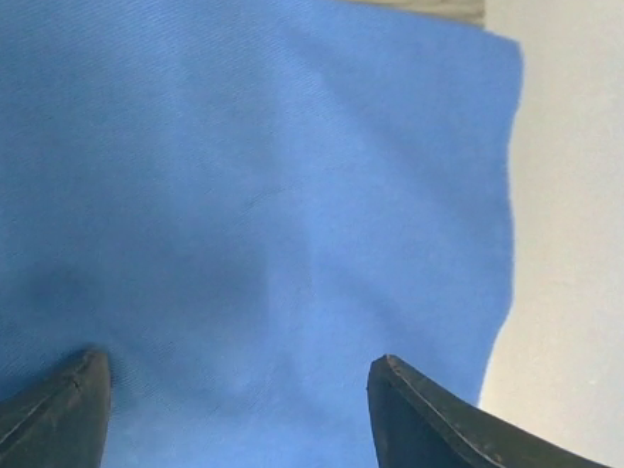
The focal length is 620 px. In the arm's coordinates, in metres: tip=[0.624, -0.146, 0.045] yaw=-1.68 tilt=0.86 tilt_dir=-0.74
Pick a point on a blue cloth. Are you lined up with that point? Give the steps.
Blue cloth: at (19, 153)
Going straight down, the gripper lands at: (193, 346)
Gap right in the image ≈ -0.042 m
Gap up in the image ≈ 0.051 m
Image right, in the arm's axes = (cos(yaw), sin(yaw)) = (cos(-1.68), sin(-1.68)) = (-0.109, -0.994)
Image up, in the arm's axes = (-sin(yaw), cos(yaw)) = (0.994, -0.109)
Move = gap right × image right + gap up × image up = -0.042 × (-0.109, -0.994) + 0.051 × (0.994, -0.109) = (0.055, 0.036) m
Target = tip + move = (0.624, -0.146) + (0.055, 0.036) = (0.679, -0.110) m
Length of the move = √(0.055² + 0.036²) = 0.066 m
Lined up (within 0.02 m)? 0.066 ≥ 0.02, so no
